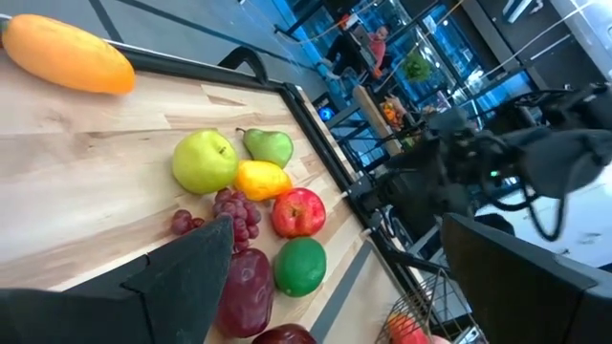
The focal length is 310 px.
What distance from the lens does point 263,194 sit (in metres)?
0.450

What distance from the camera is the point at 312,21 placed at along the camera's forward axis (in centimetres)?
433.2

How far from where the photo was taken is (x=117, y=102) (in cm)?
36.1

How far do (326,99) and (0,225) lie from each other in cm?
289.4

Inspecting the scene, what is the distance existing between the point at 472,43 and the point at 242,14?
2920 mm

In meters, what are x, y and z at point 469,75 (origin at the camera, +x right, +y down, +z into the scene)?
(2.142, -1.335, 4.089)

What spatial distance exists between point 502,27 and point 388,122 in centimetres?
300.5

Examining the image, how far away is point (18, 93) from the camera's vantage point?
277 millimetres

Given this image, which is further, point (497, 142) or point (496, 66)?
point (496, 66)

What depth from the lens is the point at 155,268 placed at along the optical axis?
67mm

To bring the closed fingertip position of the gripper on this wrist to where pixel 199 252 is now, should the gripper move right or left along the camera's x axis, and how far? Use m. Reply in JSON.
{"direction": "left", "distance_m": 0.038}

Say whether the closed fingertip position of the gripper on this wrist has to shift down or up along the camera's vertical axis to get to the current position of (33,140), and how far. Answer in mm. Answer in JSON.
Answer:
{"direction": "up", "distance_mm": 49}

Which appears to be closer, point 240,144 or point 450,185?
point 450,185

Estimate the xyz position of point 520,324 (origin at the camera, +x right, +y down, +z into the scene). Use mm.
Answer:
(50, 35, 72)

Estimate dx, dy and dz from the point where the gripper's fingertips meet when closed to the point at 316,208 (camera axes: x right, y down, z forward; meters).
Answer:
(0.001, 0.032, 0.361)

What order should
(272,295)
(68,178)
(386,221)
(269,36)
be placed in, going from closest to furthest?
(68,178)
(272,295)
(386,221)
(269,36)

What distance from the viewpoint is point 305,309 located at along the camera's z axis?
434 millimetres

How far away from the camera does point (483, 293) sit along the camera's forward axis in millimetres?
84

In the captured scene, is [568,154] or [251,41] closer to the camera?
[568,154]

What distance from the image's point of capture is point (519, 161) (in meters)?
0.319

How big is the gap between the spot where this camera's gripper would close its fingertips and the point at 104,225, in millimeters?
257

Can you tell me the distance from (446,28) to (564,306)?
15.485ft

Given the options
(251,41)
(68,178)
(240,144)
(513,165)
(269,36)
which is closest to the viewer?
(68,178)

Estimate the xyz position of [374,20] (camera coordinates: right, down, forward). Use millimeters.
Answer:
(875, -2070, 4116)

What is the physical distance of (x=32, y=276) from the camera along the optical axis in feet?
0.714

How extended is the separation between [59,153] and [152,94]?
0.166 m

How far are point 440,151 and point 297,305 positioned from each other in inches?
11.38
